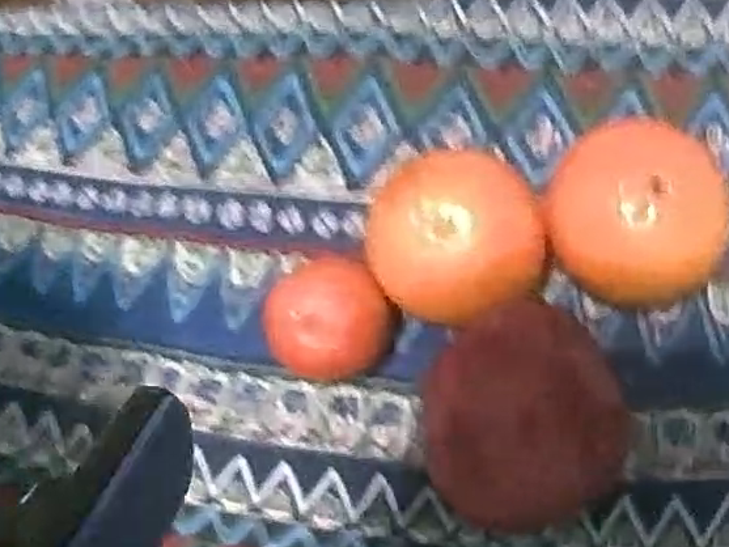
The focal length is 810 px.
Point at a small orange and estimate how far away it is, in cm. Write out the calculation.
Pixel: (640, 203)
Edges: (558, 167), (720, 261)
Size in the image = sqrt((720 - 558)^2 + (261 - 167)^2) = 187 px
Physical size: about 6.5 cm
Depth = focal length * physical size / size in the image = 810 * 6.5 / 187 = 28.2 cm
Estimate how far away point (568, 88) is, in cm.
33.5
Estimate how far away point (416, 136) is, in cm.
33.7
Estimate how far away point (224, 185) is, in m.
0.343
